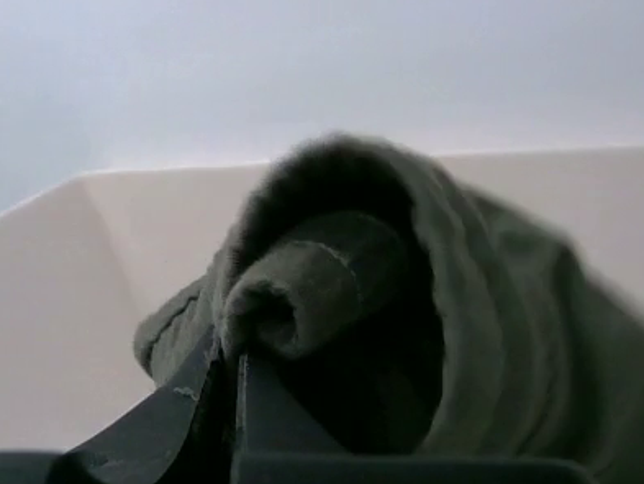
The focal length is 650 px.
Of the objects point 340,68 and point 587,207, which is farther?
point 340,68

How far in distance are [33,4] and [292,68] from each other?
0.35 metres

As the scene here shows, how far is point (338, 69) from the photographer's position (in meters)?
0.61

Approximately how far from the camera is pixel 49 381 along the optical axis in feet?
2.73

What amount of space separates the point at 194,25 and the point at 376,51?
0.20 m

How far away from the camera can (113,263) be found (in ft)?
2.95

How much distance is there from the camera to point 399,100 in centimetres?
59.5

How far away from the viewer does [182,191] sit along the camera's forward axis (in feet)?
2.46

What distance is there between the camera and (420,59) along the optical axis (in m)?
0.57

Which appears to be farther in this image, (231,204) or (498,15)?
(231,204)

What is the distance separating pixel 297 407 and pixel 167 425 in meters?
0.02

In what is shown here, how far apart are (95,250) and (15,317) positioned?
0.14 meters

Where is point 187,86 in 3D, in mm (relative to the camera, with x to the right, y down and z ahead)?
(-149, -171, 699)

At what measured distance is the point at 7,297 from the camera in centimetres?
77.5

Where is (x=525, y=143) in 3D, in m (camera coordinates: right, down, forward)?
(0.169, -0.082, 0.556)

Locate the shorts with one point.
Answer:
(443, 296)

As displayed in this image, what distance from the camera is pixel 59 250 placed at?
2.723 ft

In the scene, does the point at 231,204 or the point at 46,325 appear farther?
the point at 46,325
